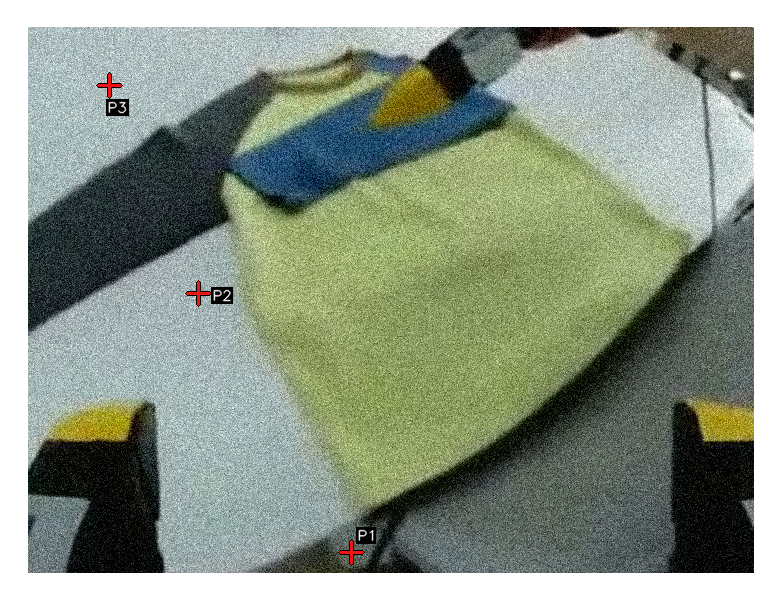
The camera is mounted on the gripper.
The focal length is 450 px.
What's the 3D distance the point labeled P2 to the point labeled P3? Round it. 0.35m
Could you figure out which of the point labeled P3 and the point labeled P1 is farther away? the point labeled P3
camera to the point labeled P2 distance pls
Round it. 0.29m
